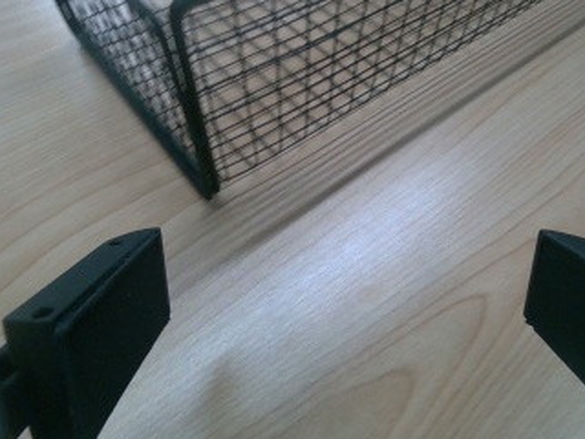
closest to cam between the basket seen at (200,138) and the point at (333,119)?

basket seen at (200,138)

the point at (198,30) or the point at (542,194) nearer to camera

point at (542,194)

Judging from the image, how far is the point at (198,30) from the basket seen at (200,138) in centimeters? Number only.

12.1

Need depth of the point at (227,299) from the camera. I need it in centimeters. Number only.

14.7

Estimate the distance between the camera and the point at (412,88). I need it in centimeters. Number only.

20.0

